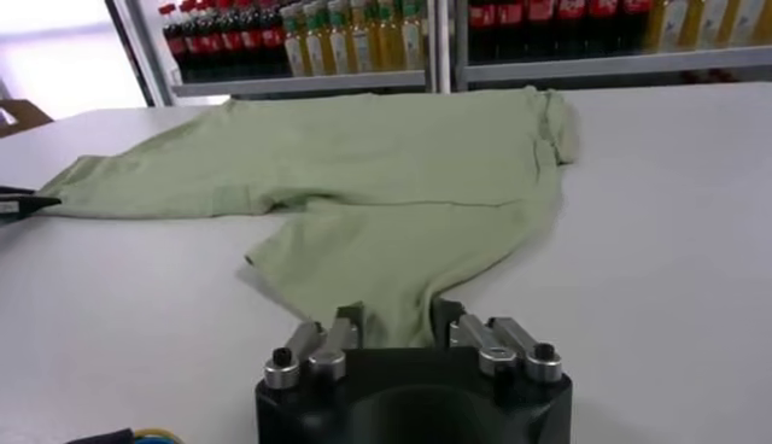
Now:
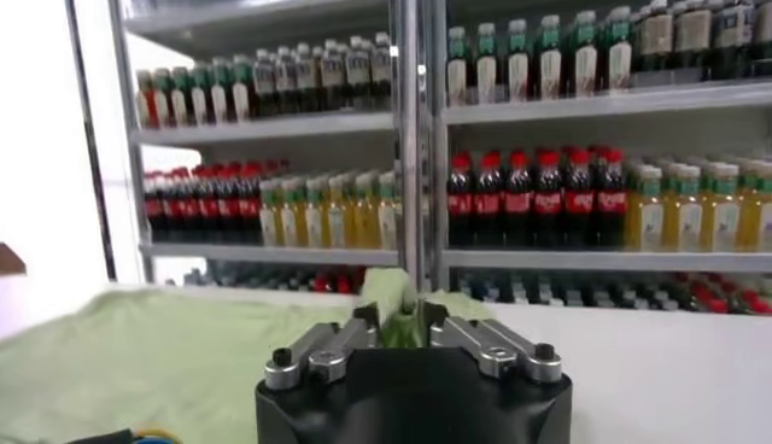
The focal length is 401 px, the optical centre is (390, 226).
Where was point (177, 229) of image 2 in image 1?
[205, 67]
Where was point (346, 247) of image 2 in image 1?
[373, 71]
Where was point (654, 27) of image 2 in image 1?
out of view
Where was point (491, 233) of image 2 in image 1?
[513, 45]
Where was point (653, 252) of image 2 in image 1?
[669, 52]
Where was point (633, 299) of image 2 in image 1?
hidden
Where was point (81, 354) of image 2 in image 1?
[206, 146]
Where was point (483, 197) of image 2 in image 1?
[506, 6]
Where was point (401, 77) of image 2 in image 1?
out of view
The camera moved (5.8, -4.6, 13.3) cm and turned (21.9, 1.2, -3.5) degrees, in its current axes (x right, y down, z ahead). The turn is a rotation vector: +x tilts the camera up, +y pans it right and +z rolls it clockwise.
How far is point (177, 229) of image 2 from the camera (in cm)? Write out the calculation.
Match in image 1: (205, 67)
Lens distortion: small
With the camera's turn undone = (205, 67) rotated by (-21.9, -1.2, 3.5) degrees = (214, 217)
Parallax in x = 214 - 177 = 37 px
Pixels from centre = 214 - 390 = -176 px
Depth = (focal length * move right - pixels from centre * move ahead) / parallax = (401 * 5.8 - (-176) * 13.3) / 37 = (2325.8 - (-2340.8)) / 37 = 4666.6 / 37 = 126.1 cm
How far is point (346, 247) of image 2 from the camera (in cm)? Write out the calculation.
Match in image 1: (373, 71)
Lens distortion: small
With the camera's turn undone = (373, 71) rotated by (-21.9, -1.2, 3.5) degrees = (370, 230)
Parallax in x = 370 - 346 = 24 px
Pixels from centre = 370 - 390 = -20 px
Depth = (focal length * move right - pixels from centre * move ahead) / parallax = (401 * 5.8 - (-20) * 13.3) / 24 = (2325.8 - (-266)) / 24 = 2591.8 / 24 = 108.0 cm
